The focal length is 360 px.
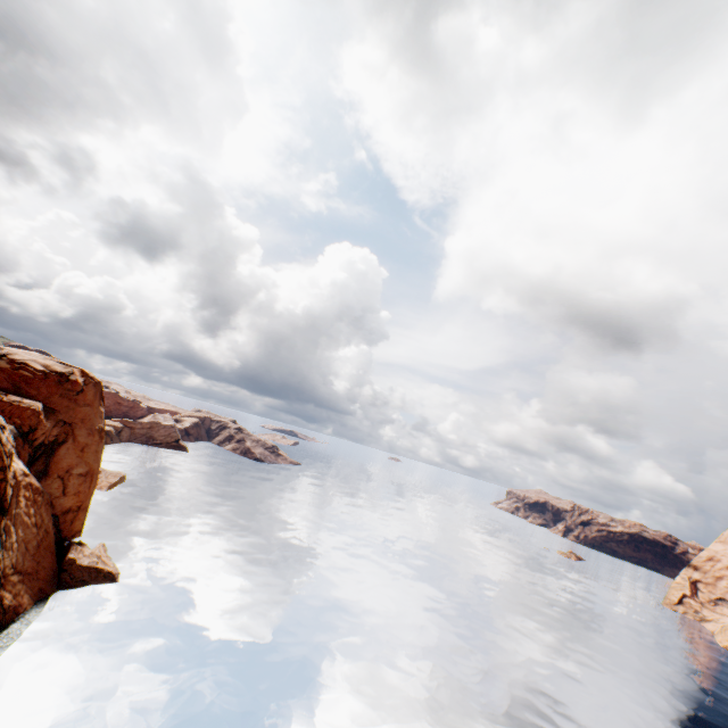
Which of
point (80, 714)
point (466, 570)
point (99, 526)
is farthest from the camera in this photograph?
point (466, 570)

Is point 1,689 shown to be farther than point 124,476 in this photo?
No

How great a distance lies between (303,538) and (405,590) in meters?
20.4

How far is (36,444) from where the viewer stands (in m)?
36.8

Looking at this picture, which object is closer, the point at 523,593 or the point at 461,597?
the point at 461,597

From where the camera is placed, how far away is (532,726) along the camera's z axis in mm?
33281

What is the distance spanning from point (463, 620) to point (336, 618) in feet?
66.5

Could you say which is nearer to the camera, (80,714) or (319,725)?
(80,714)

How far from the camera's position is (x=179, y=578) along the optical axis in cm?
4125

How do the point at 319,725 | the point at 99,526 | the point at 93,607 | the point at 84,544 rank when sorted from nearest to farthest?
1. the point at 319,725
2. the point at 93,607
3. the point at 84,544
4. the point at 99,526

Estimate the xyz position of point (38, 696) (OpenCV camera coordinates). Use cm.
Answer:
(-2072, 2115, 2314)

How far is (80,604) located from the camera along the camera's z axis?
32.6m

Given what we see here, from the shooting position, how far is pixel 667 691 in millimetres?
47094

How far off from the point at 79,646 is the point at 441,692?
31.4 meters

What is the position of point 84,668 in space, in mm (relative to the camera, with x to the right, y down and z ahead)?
(-20079, 21878, 26172)

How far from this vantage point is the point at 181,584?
40.2m

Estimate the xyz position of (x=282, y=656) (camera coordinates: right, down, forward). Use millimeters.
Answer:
(-7408, 26680, 33156)

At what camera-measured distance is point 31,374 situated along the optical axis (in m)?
38.8

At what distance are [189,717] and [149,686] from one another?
156 inches

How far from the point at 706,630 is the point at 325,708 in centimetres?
9750

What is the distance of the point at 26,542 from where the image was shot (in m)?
31.7

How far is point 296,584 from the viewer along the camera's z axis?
4784 centimetres

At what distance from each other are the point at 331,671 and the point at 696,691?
176 ft
